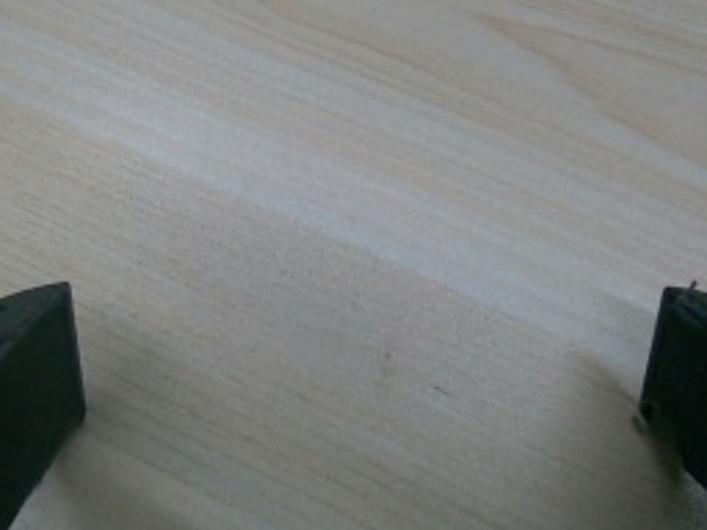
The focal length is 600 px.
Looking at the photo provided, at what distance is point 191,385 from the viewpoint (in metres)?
0.10

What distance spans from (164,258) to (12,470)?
1.93 inches

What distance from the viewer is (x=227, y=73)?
13.0cm

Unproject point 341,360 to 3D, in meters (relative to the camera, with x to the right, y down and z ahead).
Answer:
(-0.002, 0.016, 0.101)

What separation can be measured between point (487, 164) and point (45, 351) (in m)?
0.09

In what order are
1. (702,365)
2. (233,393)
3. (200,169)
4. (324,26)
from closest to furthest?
(702,365)
(233,393)
(200,169)
(324,26)

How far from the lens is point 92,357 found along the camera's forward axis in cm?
9.8

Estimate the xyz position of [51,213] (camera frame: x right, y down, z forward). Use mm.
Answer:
(-58, -10, 110)

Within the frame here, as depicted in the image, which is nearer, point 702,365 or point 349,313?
point 702,365

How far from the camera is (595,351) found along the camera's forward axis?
105 mm

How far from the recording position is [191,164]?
4.63 inches

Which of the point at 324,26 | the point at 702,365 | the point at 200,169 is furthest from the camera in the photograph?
the point at 324,26

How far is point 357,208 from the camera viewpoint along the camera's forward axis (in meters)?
0.12

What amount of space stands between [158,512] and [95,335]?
0.03 meters

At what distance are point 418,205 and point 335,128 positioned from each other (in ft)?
0.08

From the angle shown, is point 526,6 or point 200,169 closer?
point 200,169

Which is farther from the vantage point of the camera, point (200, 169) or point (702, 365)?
point (200, 169)

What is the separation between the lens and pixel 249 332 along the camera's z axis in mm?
102

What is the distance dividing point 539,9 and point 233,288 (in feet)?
0.33

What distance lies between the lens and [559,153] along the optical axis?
12.5 centimetres

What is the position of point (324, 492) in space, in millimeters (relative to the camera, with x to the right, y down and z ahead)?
(-5, 35, 91)

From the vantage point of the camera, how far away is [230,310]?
10.4cm

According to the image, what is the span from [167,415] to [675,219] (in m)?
0.10
